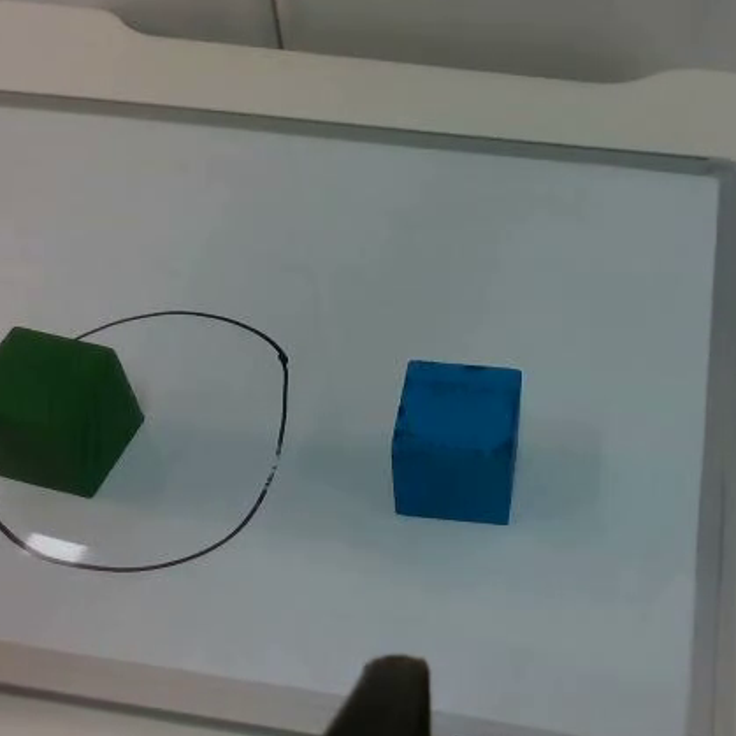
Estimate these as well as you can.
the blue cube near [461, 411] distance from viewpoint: 44.4 cm.
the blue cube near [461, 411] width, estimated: 5.0 cm.
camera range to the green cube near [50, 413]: 44.8 cm.
